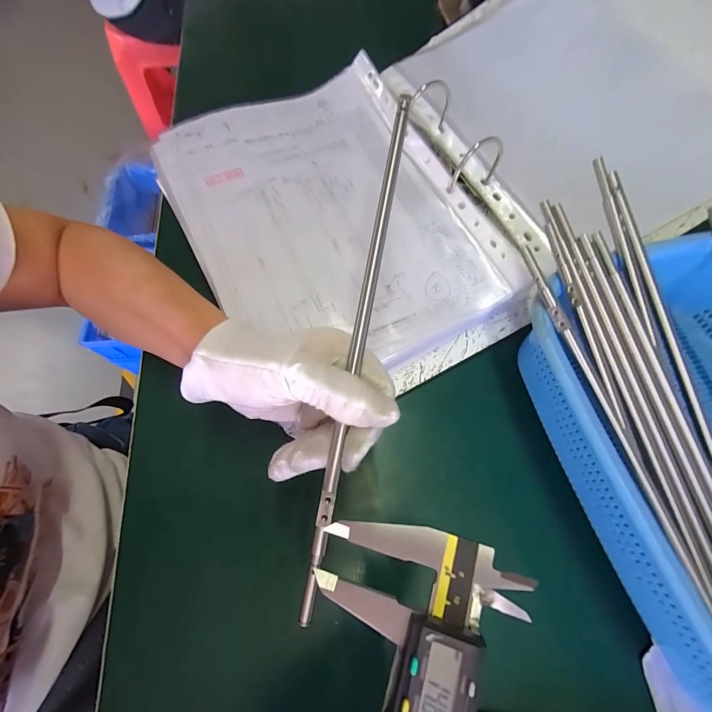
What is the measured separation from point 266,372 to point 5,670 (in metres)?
0.237

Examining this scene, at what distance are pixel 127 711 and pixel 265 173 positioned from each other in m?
0.445

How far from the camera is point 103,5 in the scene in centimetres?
73.4

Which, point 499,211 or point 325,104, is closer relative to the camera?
point 499,211

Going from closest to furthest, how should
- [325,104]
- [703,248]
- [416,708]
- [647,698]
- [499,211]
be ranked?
[416,708]
[647,698]
[703,248]
[499,211]
[325,104]

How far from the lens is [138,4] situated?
2.349 feet

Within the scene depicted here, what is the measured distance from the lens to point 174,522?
32.6cm

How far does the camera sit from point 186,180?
307mm

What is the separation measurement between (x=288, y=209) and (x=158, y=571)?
0.350 meters

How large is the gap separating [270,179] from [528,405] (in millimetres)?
307

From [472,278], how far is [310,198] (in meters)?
0.166

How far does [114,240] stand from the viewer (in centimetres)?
25.0

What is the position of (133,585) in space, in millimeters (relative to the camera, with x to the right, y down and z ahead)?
(-194, 200, 295)

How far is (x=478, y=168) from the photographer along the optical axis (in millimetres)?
330

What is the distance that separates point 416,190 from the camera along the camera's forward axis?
31.8 centimetres

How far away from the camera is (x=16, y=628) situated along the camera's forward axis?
20.4cm

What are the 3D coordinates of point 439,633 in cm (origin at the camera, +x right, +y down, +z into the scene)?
(3.2, 10.5, 12.9)

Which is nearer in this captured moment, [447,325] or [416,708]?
[416,708]

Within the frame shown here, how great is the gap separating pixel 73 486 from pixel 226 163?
31.3 centimetres

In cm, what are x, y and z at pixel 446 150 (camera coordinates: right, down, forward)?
(9.0, -20.6, 33.8)

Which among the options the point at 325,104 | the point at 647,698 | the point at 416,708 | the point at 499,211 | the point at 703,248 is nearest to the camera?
the point at 416,708

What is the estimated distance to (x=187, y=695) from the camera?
26.2 cm

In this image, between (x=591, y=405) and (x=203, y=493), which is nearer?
(x=591, y=405)
